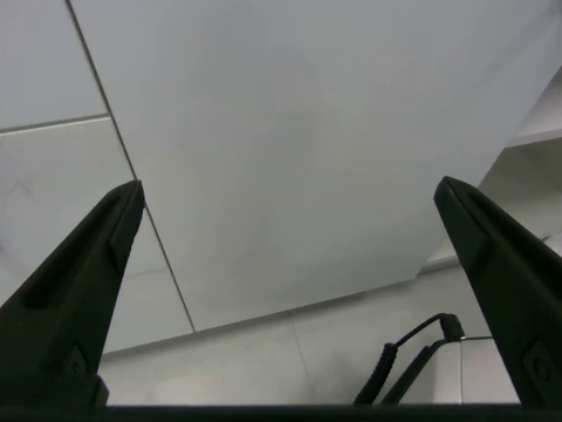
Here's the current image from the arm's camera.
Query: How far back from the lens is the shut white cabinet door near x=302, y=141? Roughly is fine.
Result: It's roughly 34 cm from the lens.
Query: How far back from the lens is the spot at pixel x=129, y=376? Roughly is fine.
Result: It's roughly 66 cm from the lens.
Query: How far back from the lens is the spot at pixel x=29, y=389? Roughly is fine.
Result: It's roughly 6 cm from the lens.
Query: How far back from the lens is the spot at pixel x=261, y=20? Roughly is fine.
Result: It's roughly 25 cm from the lens.
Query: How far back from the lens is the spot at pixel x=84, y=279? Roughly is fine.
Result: It's roughly 8 cm from the lens.
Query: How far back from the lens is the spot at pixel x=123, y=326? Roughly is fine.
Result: It's roughly 52 cm from the lens.
